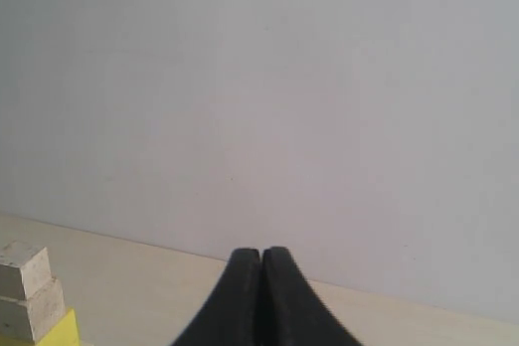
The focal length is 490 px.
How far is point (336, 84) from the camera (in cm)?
71.2
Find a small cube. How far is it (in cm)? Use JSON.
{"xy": [21, 268], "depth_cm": 47.5}
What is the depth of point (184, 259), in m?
0.900
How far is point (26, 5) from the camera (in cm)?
84.3
